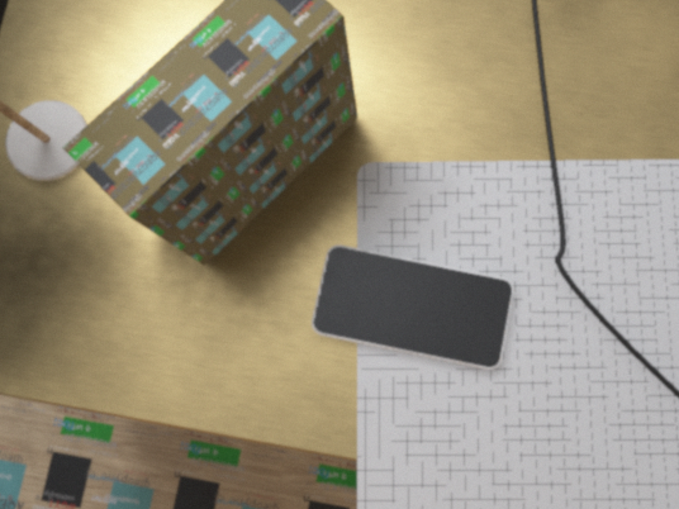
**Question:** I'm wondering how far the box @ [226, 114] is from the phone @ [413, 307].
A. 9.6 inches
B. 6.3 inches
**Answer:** A.

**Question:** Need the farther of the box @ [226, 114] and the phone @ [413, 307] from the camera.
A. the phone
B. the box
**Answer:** A.

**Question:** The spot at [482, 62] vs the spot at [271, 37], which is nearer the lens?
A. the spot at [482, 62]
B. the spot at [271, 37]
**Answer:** B.

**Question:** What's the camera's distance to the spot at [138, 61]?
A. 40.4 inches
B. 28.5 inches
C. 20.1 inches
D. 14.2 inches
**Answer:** B.

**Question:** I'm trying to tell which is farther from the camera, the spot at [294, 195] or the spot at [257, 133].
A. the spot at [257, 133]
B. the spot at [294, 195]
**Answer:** B.

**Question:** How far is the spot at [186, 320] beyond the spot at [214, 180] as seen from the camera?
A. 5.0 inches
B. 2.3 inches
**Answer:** A.

